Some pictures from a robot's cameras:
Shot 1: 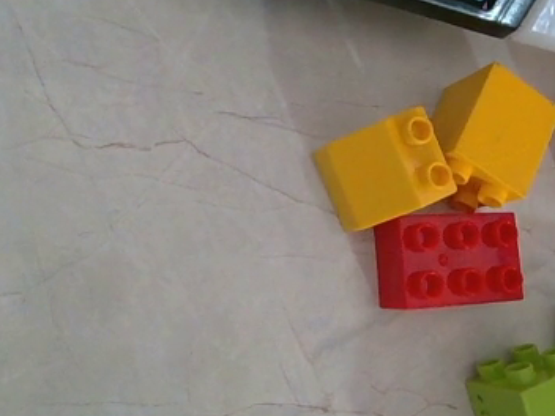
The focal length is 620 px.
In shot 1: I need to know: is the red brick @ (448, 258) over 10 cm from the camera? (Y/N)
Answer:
Y
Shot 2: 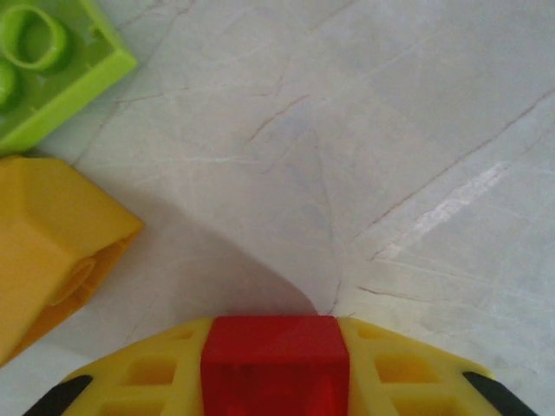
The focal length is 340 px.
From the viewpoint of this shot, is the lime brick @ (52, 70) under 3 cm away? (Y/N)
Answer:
N
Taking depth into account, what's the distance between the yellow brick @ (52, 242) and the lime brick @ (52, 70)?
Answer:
distance from the yellow brick @ (52, 242) to the lime brick @ (52, 70) is roughly 4.1 cm
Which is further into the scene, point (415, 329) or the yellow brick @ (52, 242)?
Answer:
Given point (415, 329) and the yellow brick @ (52, 242), the farther one from the lens is point (415, 329).
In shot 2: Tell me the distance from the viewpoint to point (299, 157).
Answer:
Looking through the camera, point (299, 157) is about 8.8 cm away.
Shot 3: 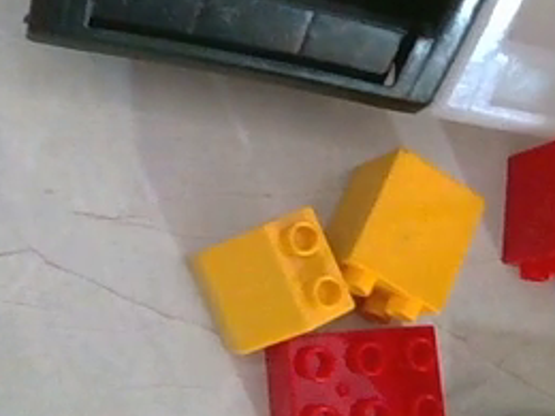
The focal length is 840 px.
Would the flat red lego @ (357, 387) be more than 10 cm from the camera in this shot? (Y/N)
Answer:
Y
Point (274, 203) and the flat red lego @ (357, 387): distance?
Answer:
Between point (274, 203) and the flat red lego @ (357, 387), the distance is 6.1 cm.
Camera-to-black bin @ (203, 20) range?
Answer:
The camera depth at the black bin @ (203, 20) is 22.7 cm.
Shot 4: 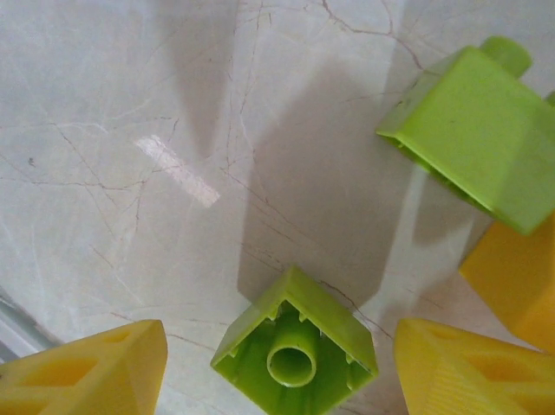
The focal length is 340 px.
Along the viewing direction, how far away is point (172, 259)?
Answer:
The depth of point (172, 259) is 11.2 cm.
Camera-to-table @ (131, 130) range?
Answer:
The table @ (131, 130) sits 10.4 cm from the camera.
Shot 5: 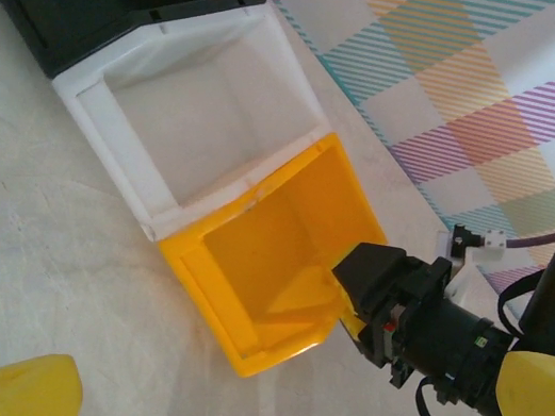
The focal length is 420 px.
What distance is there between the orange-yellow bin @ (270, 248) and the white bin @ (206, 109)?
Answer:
The distance separating the orange-yellow bin @ (270, 248) and the white bin @ (206, 109) is roughly 14.0 cm.
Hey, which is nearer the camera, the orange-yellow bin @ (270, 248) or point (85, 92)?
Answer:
Of the orange-yellow bin @ (270, 248) and point (85, 92), the one in front from the camera's view is point (85, 92).
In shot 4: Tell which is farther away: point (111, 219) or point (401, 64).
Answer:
Of point (111, 219) and point (401, 64), the camera is farther from point (111, 219).
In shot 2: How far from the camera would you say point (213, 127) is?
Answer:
Point (213, 127) is at a depth of 8.7 cm.
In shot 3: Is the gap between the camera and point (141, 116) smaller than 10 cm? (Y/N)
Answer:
N
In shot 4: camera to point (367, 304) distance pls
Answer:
Measured from the camera, point (367, 304) is 10.4 cm away.
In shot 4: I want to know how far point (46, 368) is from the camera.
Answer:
The camera depth at point (46, 368) is 6.8 cm.
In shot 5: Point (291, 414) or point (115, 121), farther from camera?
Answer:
Seen from the camera, of point (291, 414) and point (115, 121) the further one is point (291, 414).
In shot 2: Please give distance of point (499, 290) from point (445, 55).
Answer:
The distance of point (499, 290) from point (445, 55) is about 6.3 cm.
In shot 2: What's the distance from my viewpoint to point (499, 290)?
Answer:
The estimated depth of point (499, 290) from the camera is 9.1 cm.
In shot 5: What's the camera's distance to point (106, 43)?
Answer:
Relative to the camera, point (106, 43) sits at a depth of 25.6 cm.
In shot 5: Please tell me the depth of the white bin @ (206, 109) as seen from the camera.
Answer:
From where the picture was taken, the white bin @ (206, 109) is about 38.3 cm away.
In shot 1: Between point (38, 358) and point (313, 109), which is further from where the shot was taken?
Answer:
Between point (313, 109) and point (38, 358), the object deeper in the scene is point (313, 109).
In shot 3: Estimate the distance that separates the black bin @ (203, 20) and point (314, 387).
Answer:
Going straight from the black bin @ (203, 20) to point (314, 387) covers 10.7 cm.
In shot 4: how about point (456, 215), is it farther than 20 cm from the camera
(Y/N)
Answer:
N
